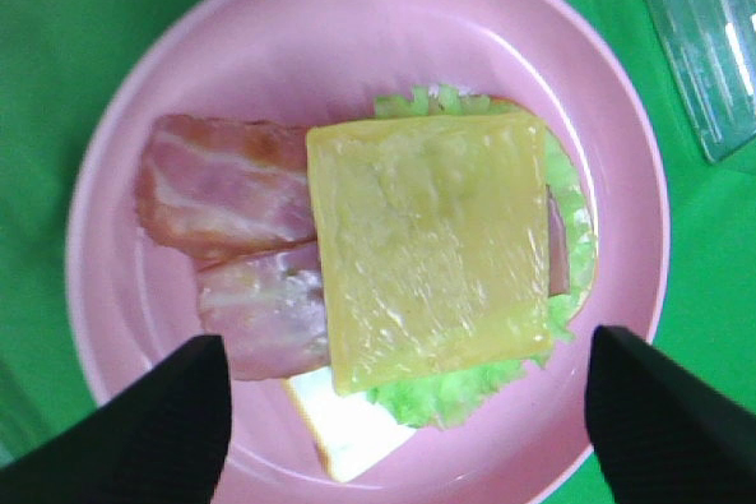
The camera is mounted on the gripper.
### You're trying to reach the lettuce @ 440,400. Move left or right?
Right.

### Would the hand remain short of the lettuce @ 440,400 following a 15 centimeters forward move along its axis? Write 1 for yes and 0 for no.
0

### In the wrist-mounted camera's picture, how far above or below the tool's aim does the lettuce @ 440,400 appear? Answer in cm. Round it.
Down by 7 centimeters.

